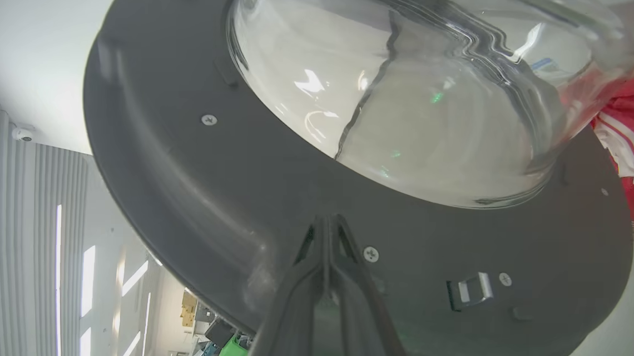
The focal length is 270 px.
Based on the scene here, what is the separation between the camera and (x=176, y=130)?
0.119 metres

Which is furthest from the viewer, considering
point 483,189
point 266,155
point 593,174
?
point 593,174

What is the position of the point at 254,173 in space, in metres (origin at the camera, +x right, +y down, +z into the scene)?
(-0.027, -0.002, 0.119)

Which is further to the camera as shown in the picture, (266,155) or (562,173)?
(562,173)

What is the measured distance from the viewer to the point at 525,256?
0.136 m

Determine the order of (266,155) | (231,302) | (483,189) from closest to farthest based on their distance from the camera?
(231,302) → (266,155) → (483,189)

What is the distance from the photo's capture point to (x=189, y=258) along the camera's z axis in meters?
0.107

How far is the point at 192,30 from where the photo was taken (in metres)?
0.152

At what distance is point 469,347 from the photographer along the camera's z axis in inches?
4.28

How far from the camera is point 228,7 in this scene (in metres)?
0.171

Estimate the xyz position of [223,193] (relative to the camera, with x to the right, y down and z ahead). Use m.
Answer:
(-0.038, 0.006, 0.111)

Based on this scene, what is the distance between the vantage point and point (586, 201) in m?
0.171

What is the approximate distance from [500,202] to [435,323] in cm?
8.3

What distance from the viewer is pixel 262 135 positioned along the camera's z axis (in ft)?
0.426

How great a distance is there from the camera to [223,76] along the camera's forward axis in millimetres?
141

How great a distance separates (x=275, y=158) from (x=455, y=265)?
0.315ft

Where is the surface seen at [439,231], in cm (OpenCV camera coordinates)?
(5.9, 2.6, 12.9)

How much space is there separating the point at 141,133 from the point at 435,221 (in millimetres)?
142

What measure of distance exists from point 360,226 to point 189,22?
5.90 inches

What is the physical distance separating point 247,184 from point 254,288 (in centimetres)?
4.2

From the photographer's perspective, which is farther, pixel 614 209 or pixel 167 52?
pixel 614 209

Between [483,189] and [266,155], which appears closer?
[266,155]

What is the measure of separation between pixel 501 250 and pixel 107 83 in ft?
0.695
